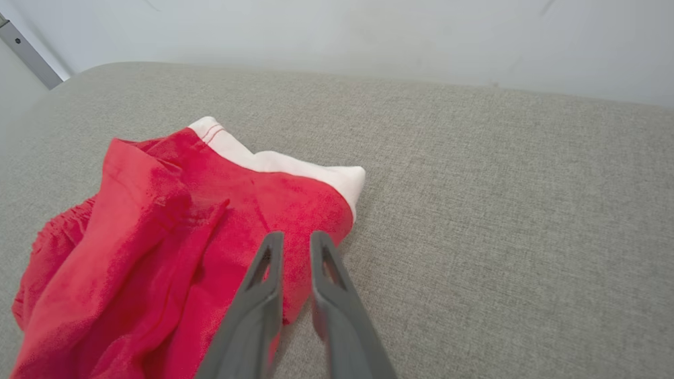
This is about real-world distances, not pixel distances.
How far is point 632,117 away from point 649,310? Looks like 11.4 cm.
How far is point 34,74 away from point 334,115? Looks like 84.2 cm.
How far is point 631,377 away from point 267,91? Looks like 29.9 cm.
